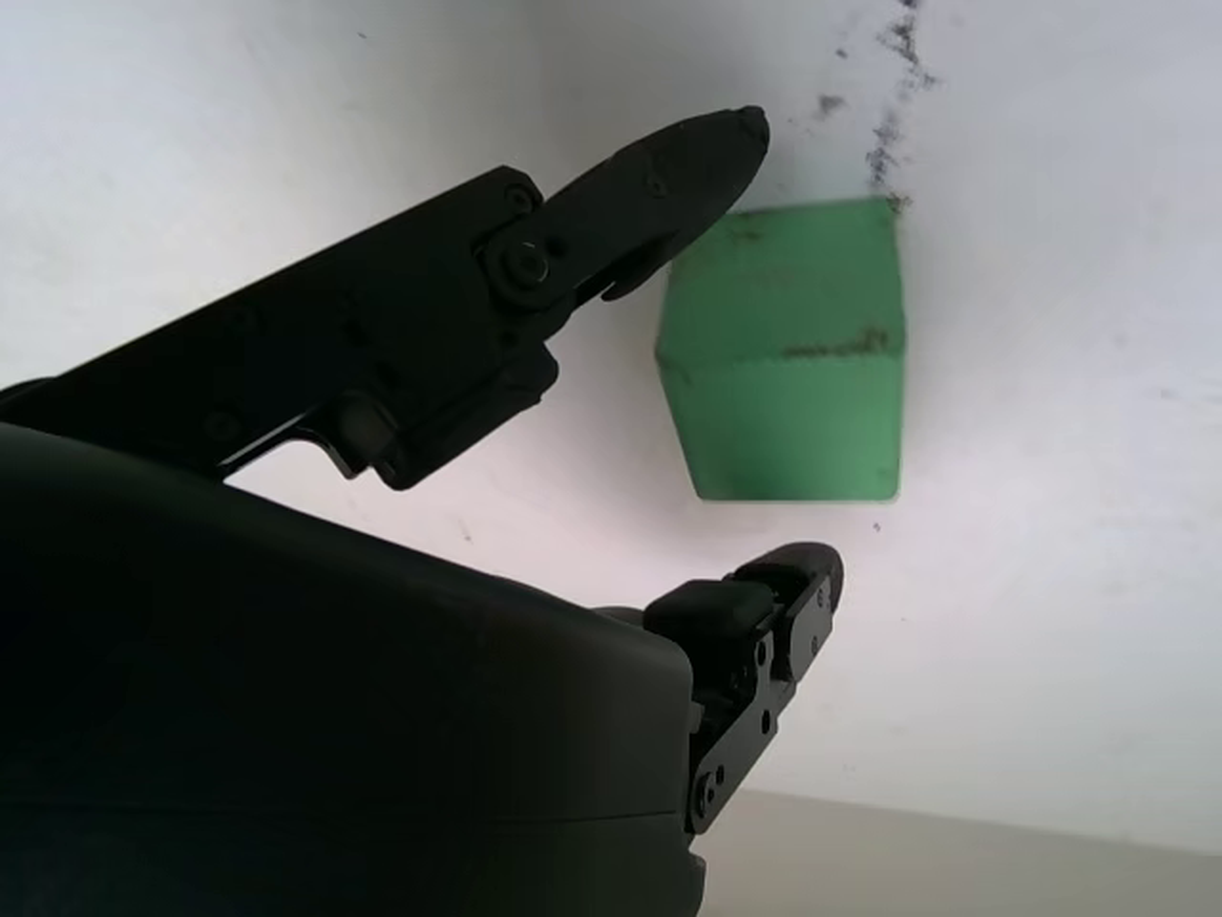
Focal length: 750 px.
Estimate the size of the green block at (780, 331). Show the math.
Physical size: about 6.7 cm
Endpoints: (780, 211), (780, 499)
Size in pixels = 499 - 211 = 288 px
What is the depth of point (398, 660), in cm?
6.3
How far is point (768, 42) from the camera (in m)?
0.144
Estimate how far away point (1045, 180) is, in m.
0.157
